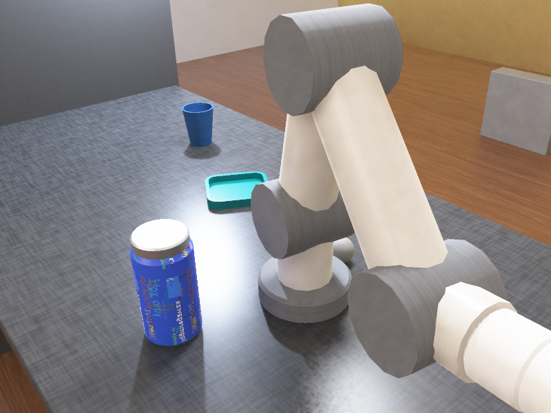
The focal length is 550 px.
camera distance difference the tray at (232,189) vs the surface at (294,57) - 0.511 m.
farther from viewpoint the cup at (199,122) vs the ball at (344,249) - The cup.
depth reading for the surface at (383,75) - 0.538 m.
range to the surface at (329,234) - 0.666 m.
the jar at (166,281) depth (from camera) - 0.620 m.
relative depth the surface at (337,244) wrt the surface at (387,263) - 0.315 m.
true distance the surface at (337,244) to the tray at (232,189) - 0.298 m.
